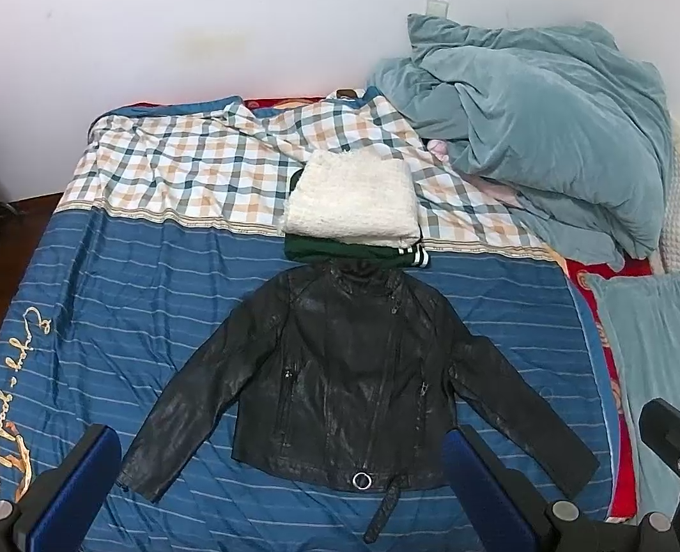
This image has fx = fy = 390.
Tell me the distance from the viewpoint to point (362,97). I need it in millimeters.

roughly 1284 millimetres

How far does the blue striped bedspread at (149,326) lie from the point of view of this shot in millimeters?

roughly 783 millimetres

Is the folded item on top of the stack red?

No, the folded item on top of the stack is cream white.

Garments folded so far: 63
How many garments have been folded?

So far, 63 garments have been folded.

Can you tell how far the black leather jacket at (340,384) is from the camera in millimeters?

roughly 737 millimetres

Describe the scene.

A black jacket is laid out flat on a bed with its sleeves spread, and folded clothes are stacked just above its collar. The bedding is blue with stripes and has a plaid section, and a teal blanket is heaped in the far right corner. Parts of a gripper show along the bottom edge.

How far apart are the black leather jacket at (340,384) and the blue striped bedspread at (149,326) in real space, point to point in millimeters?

roughly 436 millimetres

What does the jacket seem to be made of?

Leather or faux leather

